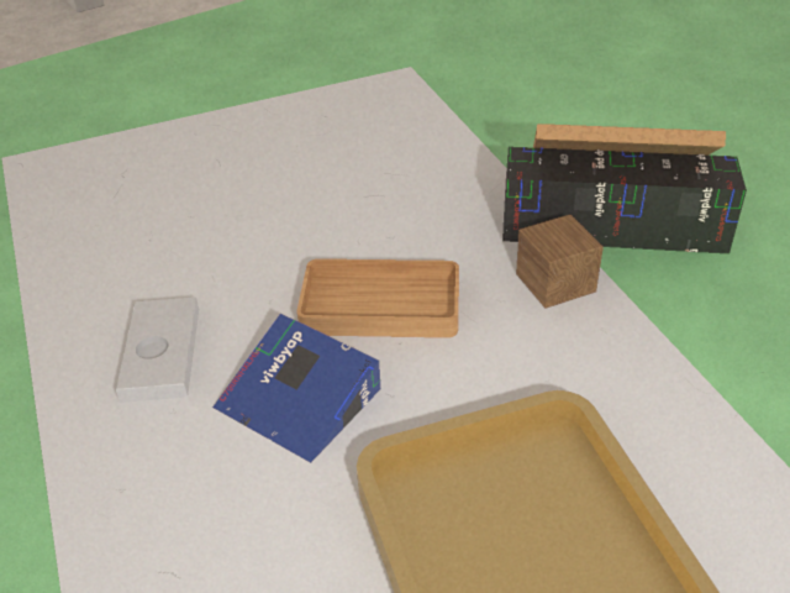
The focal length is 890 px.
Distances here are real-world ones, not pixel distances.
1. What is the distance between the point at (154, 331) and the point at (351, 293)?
4 in
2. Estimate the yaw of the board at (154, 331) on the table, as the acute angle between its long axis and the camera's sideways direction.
85 deg
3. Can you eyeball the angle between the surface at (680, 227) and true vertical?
0 deg
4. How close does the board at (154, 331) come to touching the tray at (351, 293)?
2 in
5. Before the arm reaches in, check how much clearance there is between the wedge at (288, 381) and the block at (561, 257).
4 in
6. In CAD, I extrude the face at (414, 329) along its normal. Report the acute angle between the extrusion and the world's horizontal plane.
0 deg
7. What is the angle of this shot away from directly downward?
49 deg
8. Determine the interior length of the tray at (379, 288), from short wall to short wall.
3 in
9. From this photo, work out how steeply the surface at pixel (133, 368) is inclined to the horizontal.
0 deg
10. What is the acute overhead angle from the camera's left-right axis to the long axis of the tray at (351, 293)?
4 deg
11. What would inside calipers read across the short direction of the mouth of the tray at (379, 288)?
2 in
